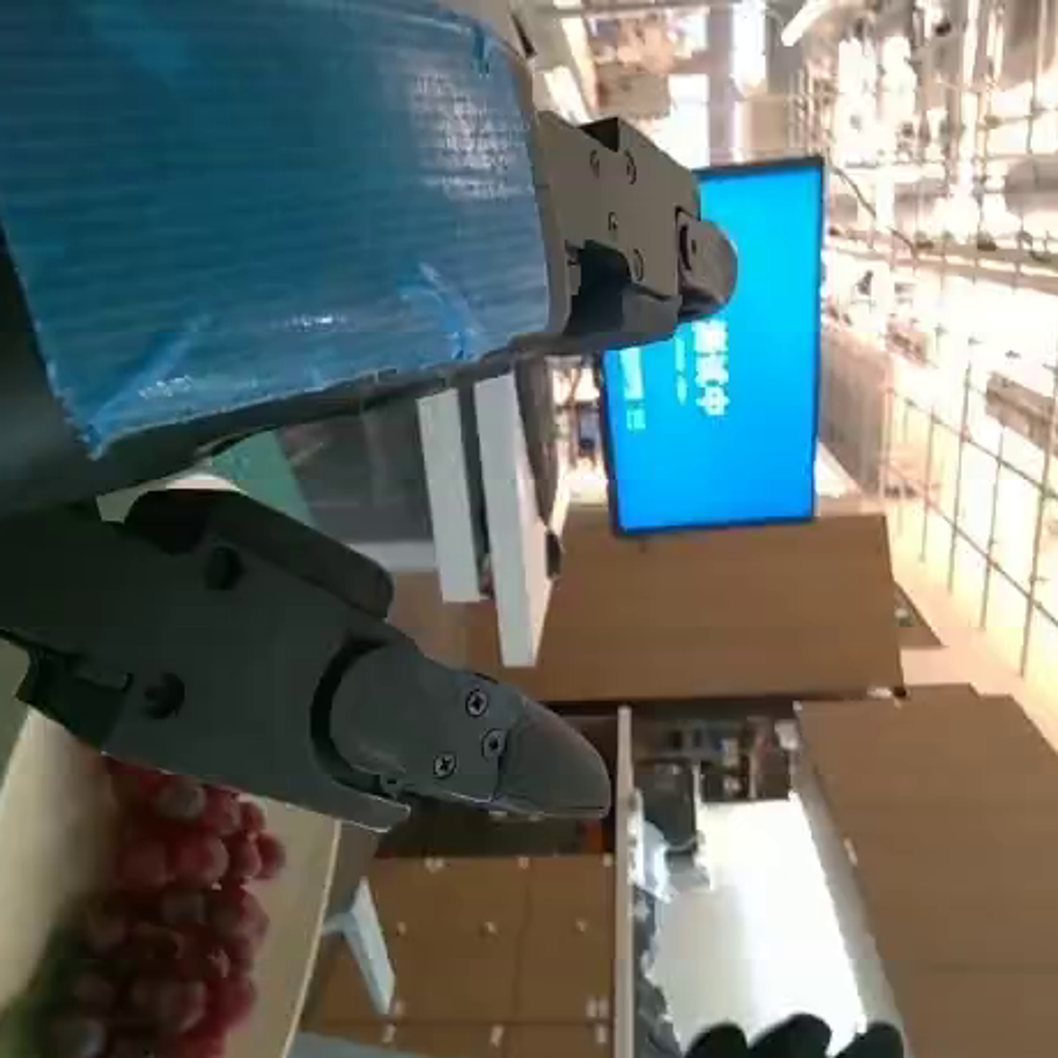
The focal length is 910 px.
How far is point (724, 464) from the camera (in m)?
1.54
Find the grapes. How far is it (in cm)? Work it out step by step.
Pixel: (155, 920)
Edges: (72, 919), (254, 964)
Apparent size = sqrt((254 - 72)**2 + (964 - 919)**2) = 187 px
Actual size ~ 6.6 cm
Depth = focal length * actual size / apparent size = 910 * 6.6 / 187 = 32.1 cm
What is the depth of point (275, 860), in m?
0.35
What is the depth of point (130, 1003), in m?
0.31
